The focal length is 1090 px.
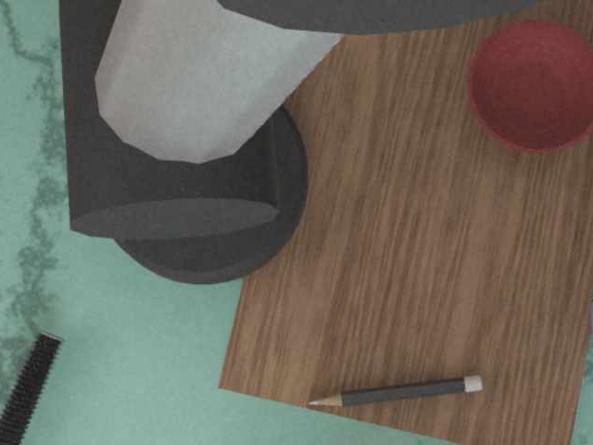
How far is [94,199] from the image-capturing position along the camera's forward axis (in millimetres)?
496

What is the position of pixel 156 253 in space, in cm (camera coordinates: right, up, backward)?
(-8.5, -1.9, -66.7)

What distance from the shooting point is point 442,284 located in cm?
69.4

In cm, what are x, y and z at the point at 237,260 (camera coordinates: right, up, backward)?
(-3.6, -2.3, -66.5)

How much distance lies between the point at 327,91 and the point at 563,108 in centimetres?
15.4

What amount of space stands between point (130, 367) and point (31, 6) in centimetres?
25.0

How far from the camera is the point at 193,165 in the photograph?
0.490m

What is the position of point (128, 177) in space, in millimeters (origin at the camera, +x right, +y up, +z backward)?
(-75, 20, -489)

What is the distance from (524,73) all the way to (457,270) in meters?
0.137

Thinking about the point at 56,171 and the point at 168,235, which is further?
the point at 56,171

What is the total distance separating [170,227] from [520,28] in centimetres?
28.3

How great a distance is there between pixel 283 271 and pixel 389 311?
72 mm

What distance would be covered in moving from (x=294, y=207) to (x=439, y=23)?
1.256 ft

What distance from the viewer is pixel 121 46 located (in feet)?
1.402

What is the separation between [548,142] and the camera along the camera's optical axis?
2.278 ft

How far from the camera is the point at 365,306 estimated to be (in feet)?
2.275

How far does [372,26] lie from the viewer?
11.42 inches

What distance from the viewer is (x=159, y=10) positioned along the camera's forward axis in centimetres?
36.8

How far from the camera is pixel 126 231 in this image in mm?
552
